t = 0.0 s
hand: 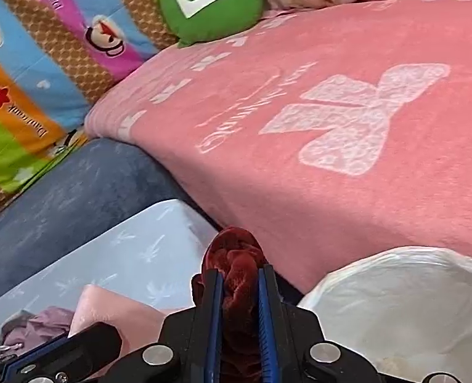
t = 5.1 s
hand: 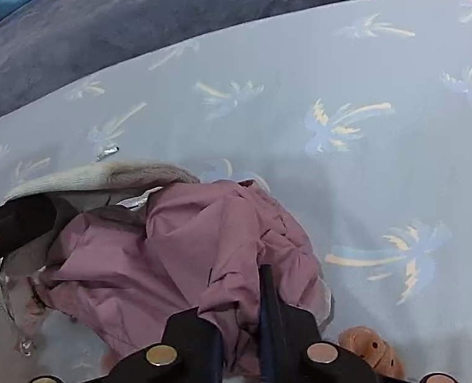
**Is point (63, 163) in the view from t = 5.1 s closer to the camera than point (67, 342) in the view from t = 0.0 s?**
No.

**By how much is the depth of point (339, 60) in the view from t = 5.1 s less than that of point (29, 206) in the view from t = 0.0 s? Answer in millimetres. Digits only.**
744

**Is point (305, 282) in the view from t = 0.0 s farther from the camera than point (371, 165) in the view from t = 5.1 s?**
Yes.

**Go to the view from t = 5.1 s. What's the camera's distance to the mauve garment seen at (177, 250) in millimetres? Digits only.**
133

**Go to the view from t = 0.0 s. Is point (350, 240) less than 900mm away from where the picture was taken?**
Yes.

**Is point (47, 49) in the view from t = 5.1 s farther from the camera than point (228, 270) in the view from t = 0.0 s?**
Yes.

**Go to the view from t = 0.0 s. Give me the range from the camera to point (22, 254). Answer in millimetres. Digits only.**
770

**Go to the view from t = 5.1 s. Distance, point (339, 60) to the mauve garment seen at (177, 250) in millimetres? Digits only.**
180

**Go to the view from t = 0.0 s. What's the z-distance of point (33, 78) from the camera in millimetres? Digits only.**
996

